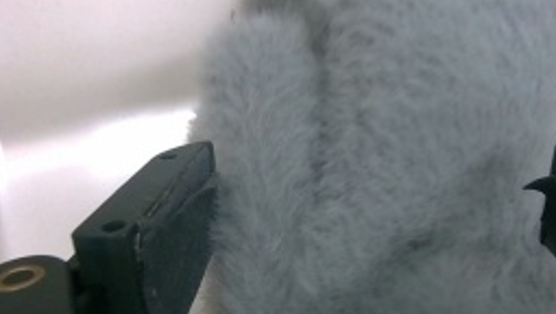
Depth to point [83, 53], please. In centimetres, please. Approximately 17.0 cm
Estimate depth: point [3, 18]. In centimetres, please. Approximately 17.1 cm
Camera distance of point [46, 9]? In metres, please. Approximately 0.174 m
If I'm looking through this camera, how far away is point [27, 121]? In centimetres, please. Approximately 16.2 cm
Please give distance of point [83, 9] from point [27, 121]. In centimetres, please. Approximately 4.3 cm
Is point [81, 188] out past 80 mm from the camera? Yes
